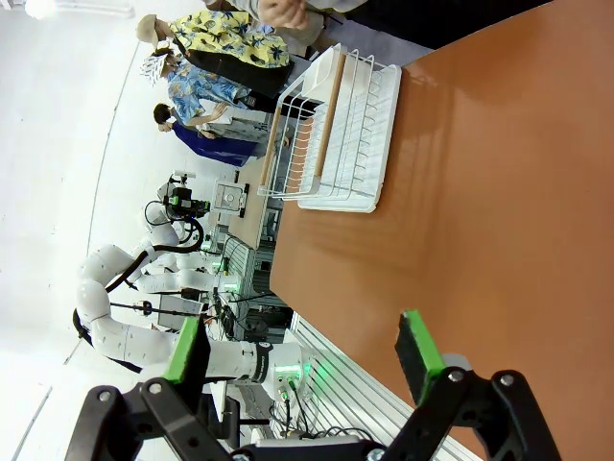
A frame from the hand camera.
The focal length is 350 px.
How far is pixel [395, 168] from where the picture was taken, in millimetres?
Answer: 613
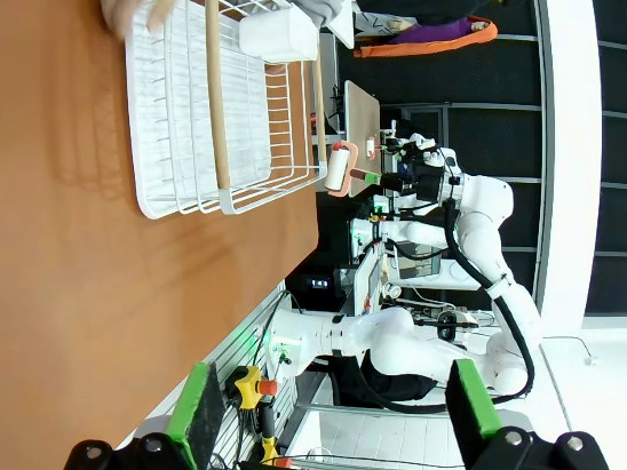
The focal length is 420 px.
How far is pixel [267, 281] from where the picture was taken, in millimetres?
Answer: 871
